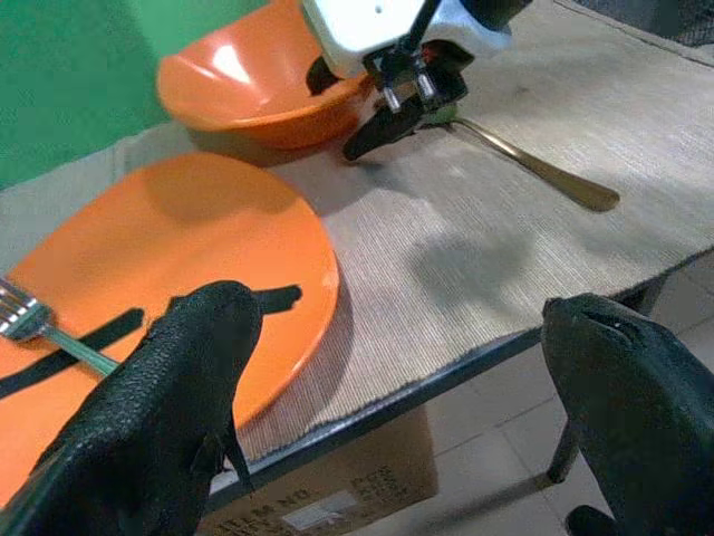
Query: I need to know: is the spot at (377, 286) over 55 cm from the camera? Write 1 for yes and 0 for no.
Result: 0
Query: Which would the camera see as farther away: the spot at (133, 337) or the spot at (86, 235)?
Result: The spot at (86, 235).
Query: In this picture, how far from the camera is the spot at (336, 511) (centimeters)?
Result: 61.9 cm.
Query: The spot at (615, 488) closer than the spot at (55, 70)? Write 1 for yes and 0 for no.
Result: 1
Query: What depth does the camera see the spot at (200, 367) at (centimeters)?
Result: 7.1 cm.
